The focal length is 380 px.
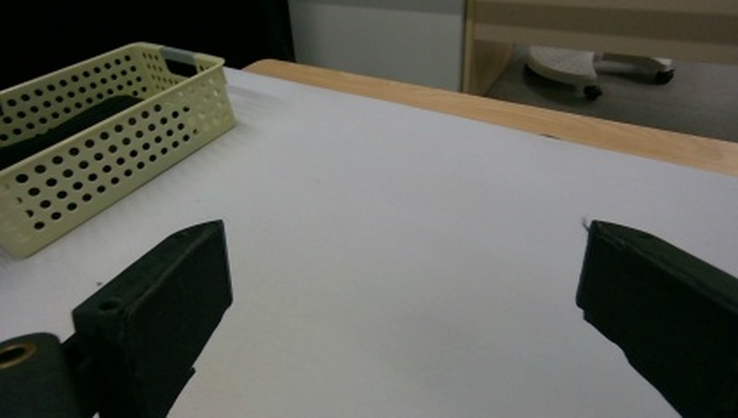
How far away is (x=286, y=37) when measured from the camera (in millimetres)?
1420

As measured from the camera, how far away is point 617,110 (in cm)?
150.0

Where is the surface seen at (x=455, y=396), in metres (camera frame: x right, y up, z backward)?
(0.051, -0.110, -0.220)

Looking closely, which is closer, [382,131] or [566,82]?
[382,131]

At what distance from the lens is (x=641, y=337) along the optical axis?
0.075 meters

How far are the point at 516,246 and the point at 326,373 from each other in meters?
0.171

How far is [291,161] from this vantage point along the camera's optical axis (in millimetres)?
420

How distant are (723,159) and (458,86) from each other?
124.8cm

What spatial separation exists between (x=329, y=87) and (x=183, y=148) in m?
0.252

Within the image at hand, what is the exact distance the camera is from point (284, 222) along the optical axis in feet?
1.141

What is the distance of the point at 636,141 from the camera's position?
40.9cm

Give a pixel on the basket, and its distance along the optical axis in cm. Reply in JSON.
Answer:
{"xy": [105, 148], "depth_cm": 36.9}

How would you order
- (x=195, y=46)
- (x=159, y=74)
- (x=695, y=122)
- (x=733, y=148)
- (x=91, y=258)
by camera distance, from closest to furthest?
(x=91, y=258) → (x=733, y=148) → (x=159, y=74) → (x=195, y=46) → (x=695, y=122)

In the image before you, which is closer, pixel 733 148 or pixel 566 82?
pixel 733 148

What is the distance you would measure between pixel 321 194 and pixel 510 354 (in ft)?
0.719

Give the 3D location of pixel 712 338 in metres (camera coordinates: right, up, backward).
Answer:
(0.056, -0.021, -0.062)

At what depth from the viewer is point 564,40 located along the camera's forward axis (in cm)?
125.8

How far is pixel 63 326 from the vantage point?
289 mm
